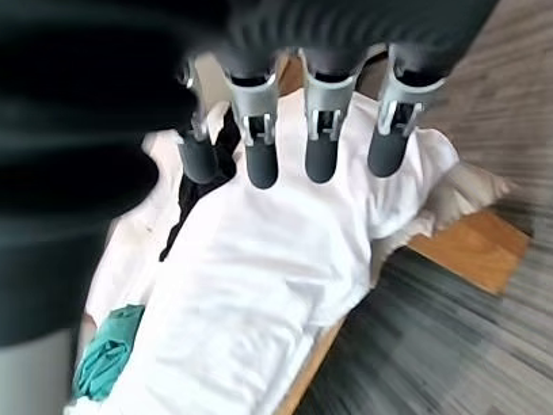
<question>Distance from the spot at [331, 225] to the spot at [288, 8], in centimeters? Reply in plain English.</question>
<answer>Taking depth into account, the spot at [288, 8] and the spot at [331, 225] are 58.0 centimeters apart.</answer>
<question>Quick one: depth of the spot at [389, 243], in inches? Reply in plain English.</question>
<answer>The spot at [389, 243] has a depth from the camera of 27.2 inches.</answer>
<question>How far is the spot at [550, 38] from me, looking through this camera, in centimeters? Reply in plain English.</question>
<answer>The spot at [550, 38] sits 106.2 centimeters from the camera.</answer>
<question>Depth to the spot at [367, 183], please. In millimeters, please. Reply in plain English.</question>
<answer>Measured from the camera, the spot at [367, 183] is 635 millimeters away.</answer>
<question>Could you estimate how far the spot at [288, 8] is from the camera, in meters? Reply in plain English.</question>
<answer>The range from the camera to the spot at [288, 8] is 0.074 meters.</answer>
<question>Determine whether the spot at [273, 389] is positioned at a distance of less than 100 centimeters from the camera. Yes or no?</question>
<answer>yes</answer>
